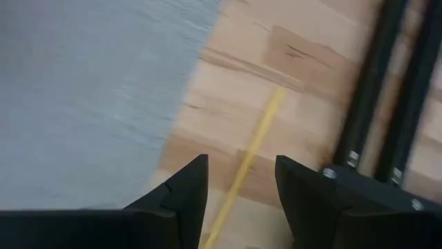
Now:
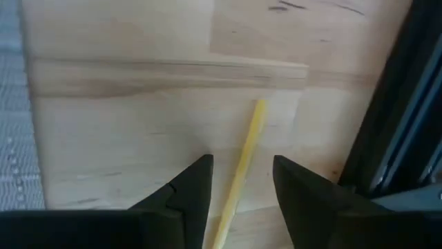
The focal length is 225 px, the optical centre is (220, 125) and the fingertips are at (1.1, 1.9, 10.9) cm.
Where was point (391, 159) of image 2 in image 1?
[358, 148]
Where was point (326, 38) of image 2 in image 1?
[315, 74]
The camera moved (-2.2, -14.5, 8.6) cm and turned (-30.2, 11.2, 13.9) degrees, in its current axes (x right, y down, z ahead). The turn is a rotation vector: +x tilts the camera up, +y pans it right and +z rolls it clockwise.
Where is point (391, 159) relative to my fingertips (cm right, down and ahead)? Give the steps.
Same point in image 1: (358, 148)
Lens distortion: small
Without the rotation = (358, 148) rotated by (30.2, -11.2, -13.9) degrees = (302, -4)
Parallax in y = -4 - 159 = -163 px
Pixels from centre = -4 - 125 = -129 px
Depth = (focal length · move down - pixels from centre · move ahead) / parallax = (225 · (-14.5) - (-129) · 8.6) / (-163) = (-3262.5 - (-1109.4)) / (-163) = -2153.1 / (-163) = 13.2 cm
Right of the camera ≈ 10.2 cm
Down from the camera ≈ 2.0 cm
From the fingertips = (right, down, depth) - fingertips = (10.2, 2.0, 13.2) - (1.1, 1.9, 10.9) = (9.1, 0.1, 2.3) cm
If I closed now, would that point be between the fingertips? no
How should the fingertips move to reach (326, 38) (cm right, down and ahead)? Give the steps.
Same point in image 1: (315, 74)
Lens distortion: small
Without the rotation = (315, 74) rotated by (30.2, -11.2, -13.9) degrees = (254, -99)
Parallax in y = -99 - 38 = -137 px
Pixels from centre = -99 - 125 = -224 px
Depth = (focal length · move down - pixels from centre · move ahead) / parallax = (225 · (-14.5) - (-224) · 8.6) / (-137) = (-3262.5 - (-1926.4)) / (-137) = -1336.1 / (-137) = 9.8 cm
Right of the camera = (x - centre x) · depth / focal length = (326 - 220) · 9.8 / 225 = 4.6 cm
Down from the camera = (y - centre y) · depth / focal length = (38 - 125) · 9.8 / 225 = -3.8 cm
From the fingertips = (right, down, depth) - fingertips = (4.6, -3.8, 9.8) - (1.1, 1.9, 10.9) = (3.5, -5.7, -1.1) cm
If I closed now, would that point be between the fingertips? no
